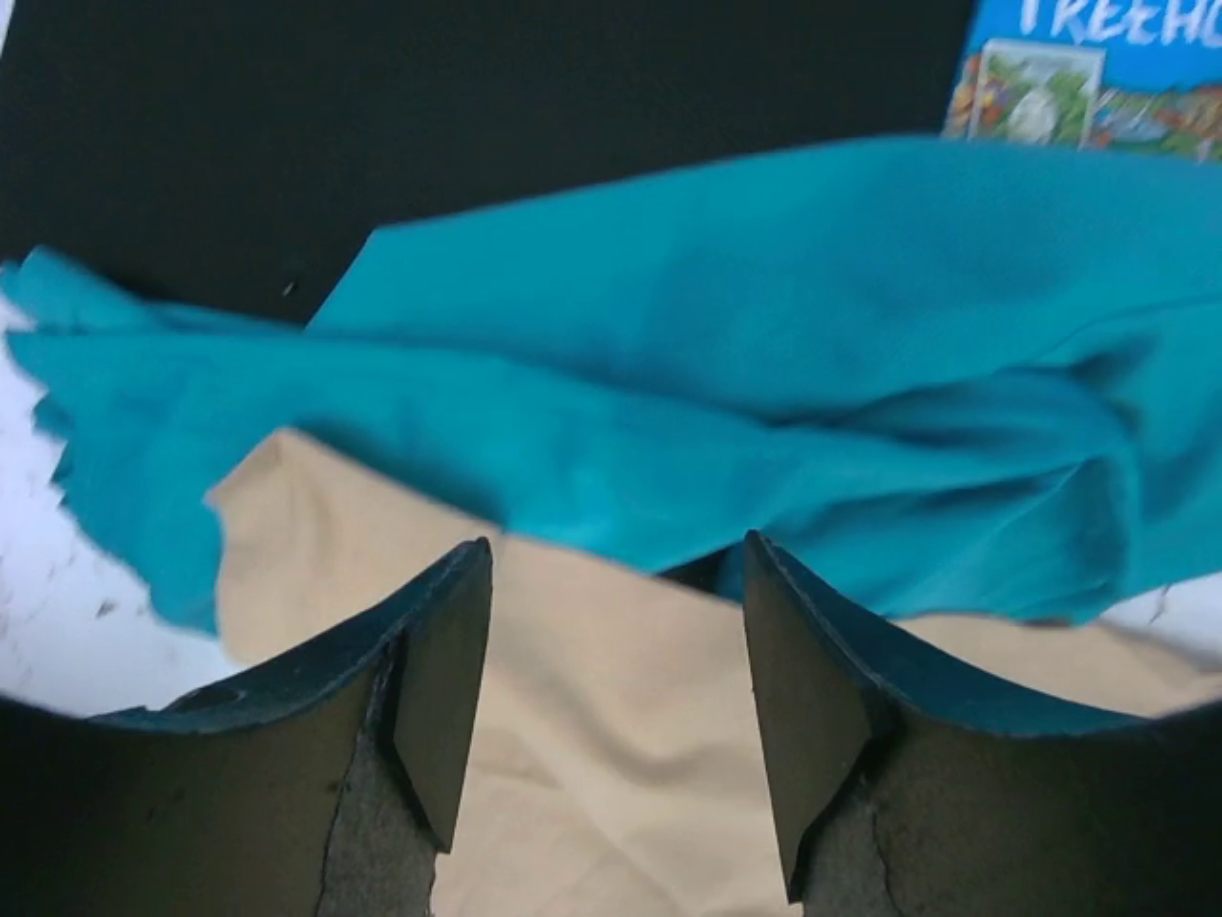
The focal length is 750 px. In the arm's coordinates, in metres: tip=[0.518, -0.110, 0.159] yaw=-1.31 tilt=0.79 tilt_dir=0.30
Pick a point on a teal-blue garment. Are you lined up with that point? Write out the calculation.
Teal-blue garment: pixel (927, 362)
Where the gripper would land if lowered straight down: (629, 497)
Gap right in the picture ≈ 0.085 m
Gap up in the picture ≈ 0.040 m
Picture right, in the arm's axes = (cos(yaw), sin(yaw)) = (cos(-1.31), sin(-1.31)) = (0.258, -0.966)
Picture up, in the arm's axes = (-sin(yaw), cos(yaw)) = (0.966, 0.258)
Move = gap right × picture right + gap up × picture up = 0.085 × (0.258, -0.966) + 0.040 × (0.966, 0.258) = (0.061, -0.072) m
Goal = tip + move = (0.518, -0.110) + (0.061, -0.072) = (0.579, -0.182) m
Distance to move = √(0.061² + (-0.072)²) = 0.094 m
Lined up (within 0.02 m)? 0.094 ≥ 0.02, so no
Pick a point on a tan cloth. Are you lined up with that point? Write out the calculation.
Tan cloth: pixel (617, 791)
Where the gripper would land if lowered straight down: (629, 497)
Gap right in the picture ≈ -0.007 m
Gap up in the picture ≈ -0.121 m
Picture right, in the arm's axes = (cos(yaw), sin(yaw)) = (cos(-1.31), sin(-1.31)) = (0.258, -0.966)
Picture up, in the arm's axes = (-sin(yaw), cos(yaw)) = (0.966, 0.258)
Move = gap right × picture right + gap up × picture up = -0.007 × (0.258, -0.966) + (-0.121) × (0.966, 0.258) = (-0.119, -0.024) m
Goal = tip + move = (0.518, -0.110) + (-0.119, -0.024) = (0.399, -0.134) m
Distance to move = √((-0.119)² + (-0.024)²) = 0.121 m
Lined up (within 0.02 m)? 0.121 ≥ 0.02, so no
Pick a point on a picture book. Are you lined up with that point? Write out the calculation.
Picture book: pixel (1110, 75)
Where the gripper would land if lowered straight down: (629, 497)
Gap right in the picture ≈ 0.158 m
Gap up in the picture ≈ 0.135 m
Picture right, in the arm's axes = (cos(yaw), sin(yaw)) = (cos(-1.31), sin(-1.31)) = (0.258, -0.966)
Picture up, in the arm's axes = (-sin(yaw), cos(yaw)) = (0.966, 0.258)
Move = gap right × picture right + gap up × picture up = 0.158 × (0.258, -0.966) + 0.135 × (0.966, 0.258) = (0.171, -0.118) m
Goal = tip + move = (0.518, -0.110) + (0.171, -0.118) = (0.689, -0.228) m
Distance to move = √(0.171² + (-0.118)²) = 0.208 m
Lined up (within 0.02 m)? 0.208 ≥ 0.02, so no
